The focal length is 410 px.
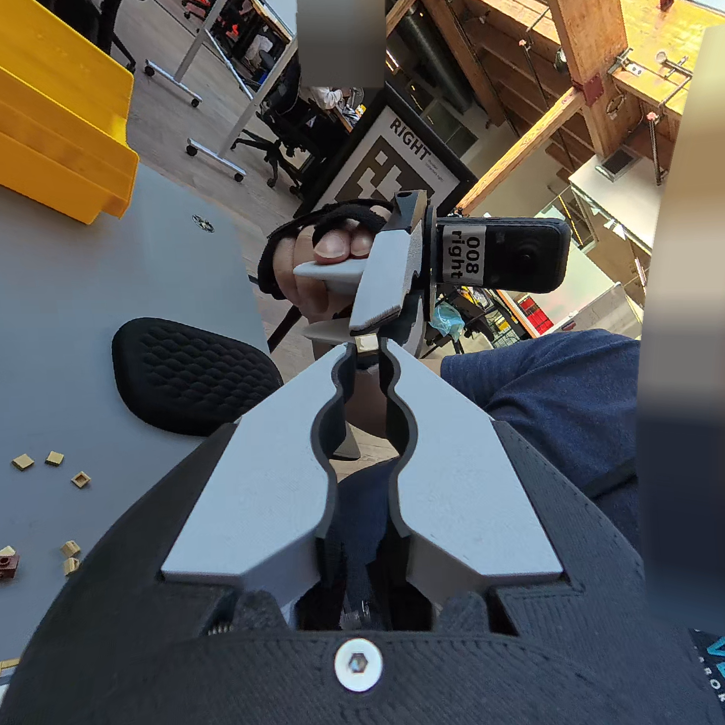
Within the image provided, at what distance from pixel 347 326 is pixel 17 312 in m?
0.28

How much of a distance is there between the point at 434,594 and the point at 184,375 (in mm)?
357

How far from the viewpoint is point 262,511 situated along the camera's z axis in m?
0.07

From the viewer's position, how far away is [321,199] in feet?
2.91

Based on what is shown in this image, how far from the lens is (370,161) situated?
83.1 cm

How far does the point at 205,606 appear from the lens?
0.193ft

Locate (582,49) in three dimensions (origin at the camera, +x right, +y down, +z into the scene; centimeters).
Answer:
(248.6, -350.9, 473.7)

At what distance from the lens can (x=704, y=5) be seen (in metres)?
4.64

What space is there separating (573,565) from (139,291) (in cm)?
47.2

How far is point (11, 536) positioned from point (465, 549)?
27.8cm

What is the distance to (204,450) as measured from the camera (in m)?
0.09

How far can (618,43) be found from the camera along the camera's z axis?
483.7 cm

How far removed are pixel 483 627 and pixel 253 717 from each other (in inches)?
1.24

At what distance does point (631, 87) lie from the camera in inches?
187.78

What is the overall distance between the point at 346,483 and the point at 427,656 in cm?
44.5

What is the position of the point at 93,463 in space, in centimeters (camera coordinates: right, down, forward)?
(-18.9, 7.3, 28.7)

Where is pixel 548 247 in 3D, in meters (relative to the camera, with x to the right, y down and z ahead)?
(0.112, -0.069, 0.248)

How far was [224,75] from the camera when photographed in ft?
15.98
